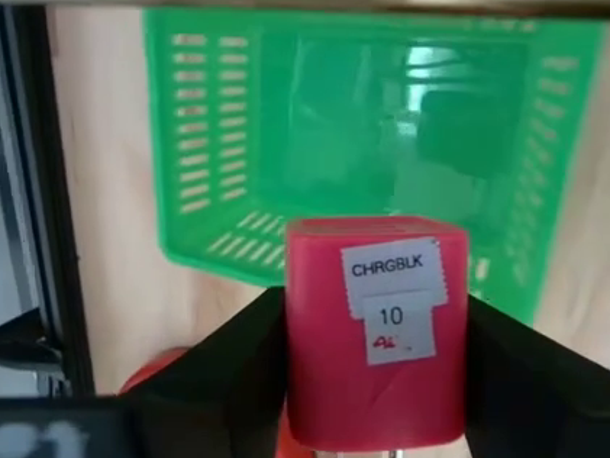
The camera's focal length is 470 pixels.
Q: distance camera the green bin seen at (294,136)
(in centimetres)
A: about 22.3 centimetres
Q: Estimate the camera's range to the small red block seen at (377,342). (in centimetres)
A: about 7.8 centimetres
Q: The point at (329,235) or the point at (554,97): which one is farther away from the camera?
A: the point at (554,97)
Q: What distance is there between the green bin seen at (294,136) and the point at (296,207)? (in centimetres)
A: about 3.5 centimetres
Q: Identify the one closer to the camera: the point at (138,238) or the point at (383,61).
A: the point at (383,61)
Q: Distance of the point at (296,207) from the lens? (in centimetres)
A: about 23.5 centimetres
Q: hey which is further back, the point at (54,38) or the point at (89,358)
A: the point at (89,358)
